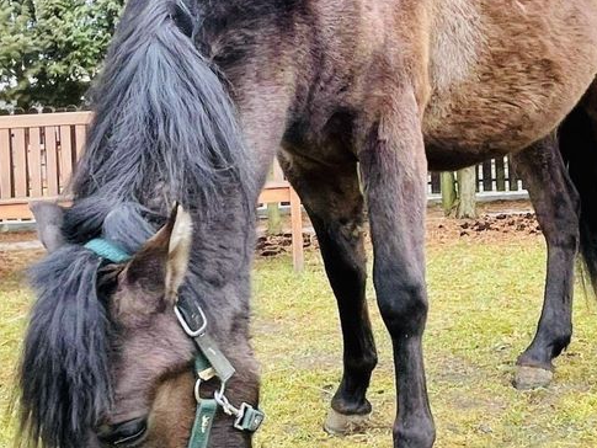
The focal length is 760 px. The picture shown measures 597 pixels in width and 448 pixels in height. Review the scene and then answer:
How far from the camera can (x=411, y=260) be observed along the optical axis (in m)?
2.28

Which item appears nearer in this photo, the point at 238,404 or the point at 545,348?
the point at 238,404

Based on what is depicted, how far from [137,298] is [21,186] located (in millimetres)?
5012

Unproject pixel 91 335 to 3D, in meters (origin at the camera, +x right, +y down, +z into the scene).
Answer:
(-0.40, 0.21, 1.54)

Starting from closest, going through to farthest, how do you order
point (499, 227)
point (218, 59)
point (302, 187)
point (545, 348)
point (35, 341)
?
point (35, 341)
point (218, 59)
point (302, 187)
point (545, 348)
point (499, 227)

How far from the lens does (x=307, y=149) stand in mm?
2462

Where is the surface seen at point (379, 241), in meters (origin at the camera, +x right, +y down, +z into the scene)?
(0.25, 0.05, 2.29)

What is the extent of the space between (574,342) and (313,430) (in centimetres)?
168

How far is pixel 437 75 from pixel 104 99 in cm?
118

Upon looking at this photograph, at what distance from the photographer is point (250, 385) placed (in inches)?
69.3

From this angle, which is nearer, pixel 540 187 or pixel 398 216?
pixel 398 216

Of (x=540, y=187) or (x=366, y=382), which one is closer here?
(x=366, y=382)

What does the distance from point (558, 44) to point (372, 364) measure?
57.1 inches

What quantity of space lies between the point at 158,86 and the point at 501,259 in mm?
5075

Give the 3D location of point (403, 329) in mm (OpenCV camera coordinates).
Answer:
(317, 314, 2293)

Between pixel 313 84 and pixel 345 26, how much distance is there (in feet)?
0.63

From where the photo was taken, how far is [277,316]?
4.91 m

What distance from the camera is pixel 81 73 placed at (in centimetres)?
1229

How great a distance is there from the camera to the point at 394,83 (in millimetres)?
2245

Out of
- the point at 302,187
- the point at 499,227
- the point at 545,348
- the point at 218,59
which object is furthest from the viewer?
the point at 499,227

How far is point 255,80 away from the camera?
202 cm

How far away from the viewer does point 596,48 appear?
10.4 ft

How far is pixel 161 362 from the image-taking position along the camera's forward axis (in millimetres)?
1617
